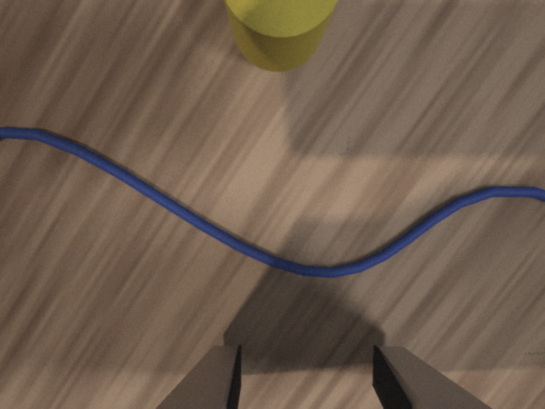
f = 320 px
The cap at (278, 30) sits 6.3cm from the camera.
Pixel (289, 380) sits 9.8cm from the camera.
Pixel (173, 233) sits 9.2cm from the camera.
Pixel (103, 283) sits 9.3cm from the camera.
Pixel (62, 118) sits 8.8cm from the camera.
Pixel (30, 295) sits 9.4cm from the camera.
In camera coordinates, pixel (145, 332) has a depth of 9.6cm.
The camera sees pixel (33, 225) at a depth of 9.1cm.
